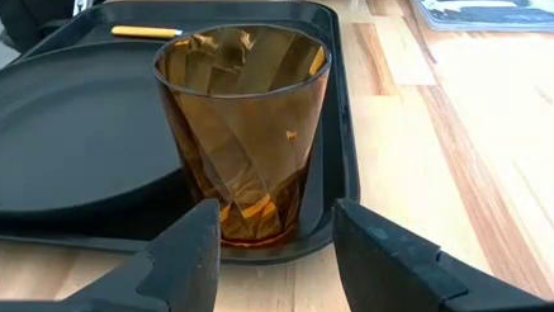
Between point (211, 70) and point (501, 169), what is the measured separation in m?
0.229

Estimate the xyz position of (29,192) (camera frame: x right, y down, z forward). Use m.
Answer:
(-0.174, 0.026, 0.275)

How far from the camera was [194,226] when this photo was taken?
0.085 meters

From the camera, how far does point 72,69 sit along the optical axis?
0.398m

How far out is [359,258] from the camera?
0.091m

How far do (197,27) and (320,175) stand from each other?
33.9cm

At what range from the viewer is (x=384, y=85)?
0.424 metres

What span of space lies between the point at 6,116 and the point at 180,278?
1.182ft

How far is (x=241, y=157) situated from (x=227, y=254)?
2.51 inches

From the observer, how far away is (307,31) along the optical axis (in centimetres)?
53.7

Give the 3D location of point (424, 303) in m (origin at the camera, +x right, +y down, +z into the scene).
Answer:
(0.023, 0.023, 0.067)

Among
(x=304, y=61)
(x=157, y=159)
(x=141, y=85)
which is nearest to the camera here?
(x=304, y=61)

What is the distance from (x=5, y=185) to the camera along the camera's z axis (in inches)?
10.96

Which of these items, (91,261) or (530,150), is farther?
(530,150)

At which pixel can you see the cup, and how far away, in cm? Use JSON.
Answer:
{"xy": [245, 114], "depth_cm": 18.1}

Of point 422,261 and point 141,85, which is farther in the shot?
point 141,85

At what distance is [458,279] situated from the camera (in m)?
0.067

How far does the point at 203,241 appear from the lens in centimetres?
7.9
